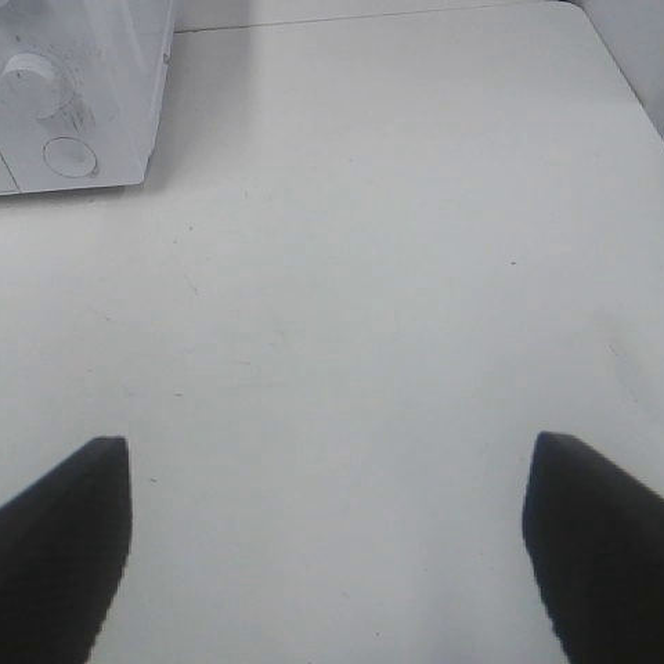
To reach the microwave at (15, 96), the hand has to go left.
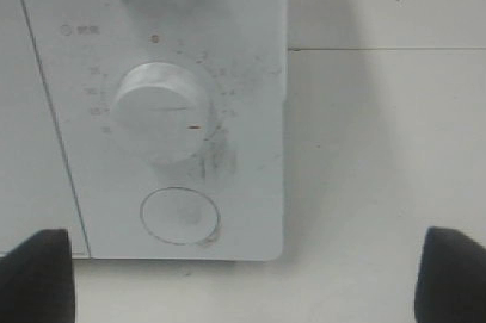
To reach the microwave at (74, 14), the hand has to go left.
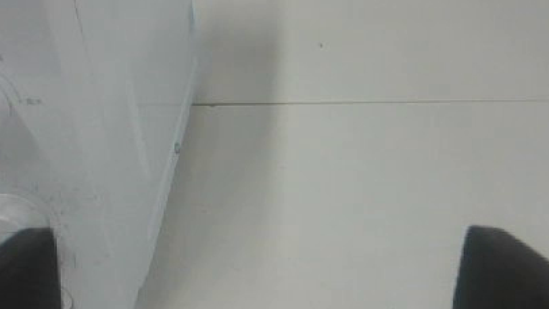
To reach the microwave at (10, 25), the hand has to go left.
